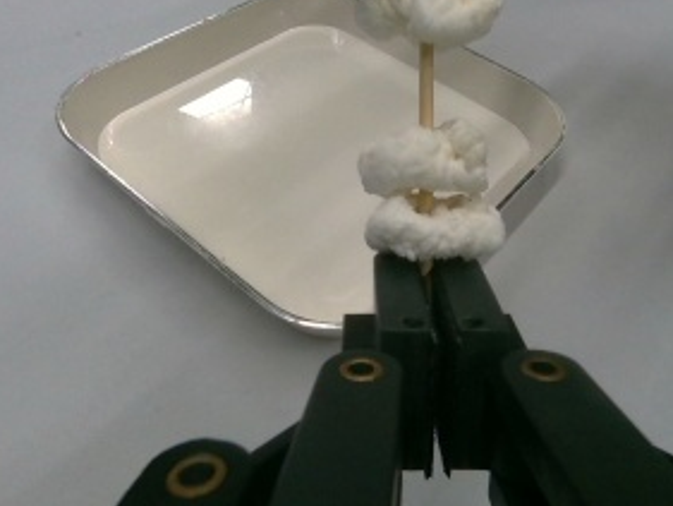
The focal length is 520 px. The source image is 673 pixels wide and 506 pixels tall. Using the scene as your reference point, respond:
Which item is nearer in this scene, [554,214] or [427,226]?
[427,226]

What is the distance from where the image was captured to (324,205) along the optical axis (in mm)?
187

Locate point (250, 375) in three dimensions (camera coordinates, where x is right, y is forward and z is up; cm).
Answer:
(-2.4, 15.0, -3.5)

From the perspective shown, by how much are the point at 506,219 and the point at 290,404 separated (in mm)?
104

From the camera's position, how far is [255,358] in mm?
153

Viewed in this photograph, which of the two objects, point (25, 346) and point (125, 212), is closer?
point (25, 346)

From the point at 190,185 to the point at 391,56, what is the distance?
11.9 centimetres

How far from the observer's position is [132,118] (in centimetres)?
21.0

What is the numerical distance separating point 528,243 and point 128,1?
22.8 centimetres

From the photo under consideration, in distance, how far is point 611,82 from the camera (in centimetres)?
25.2

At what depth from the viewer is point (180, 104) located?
0.217 m

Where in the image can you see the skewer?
(427, 82)

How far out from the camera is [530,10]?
29.2cm

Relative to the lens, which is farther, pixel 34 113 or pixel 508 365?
pixel 34 113

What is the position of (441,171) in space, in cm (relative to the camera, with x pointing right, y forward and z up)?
(1.9, 9.1, 1.4)

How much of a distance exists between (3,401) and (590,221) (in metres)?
0.199

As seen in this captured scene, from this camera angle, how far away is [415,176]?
91 mm

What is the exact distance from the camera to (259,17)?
0.242 meters
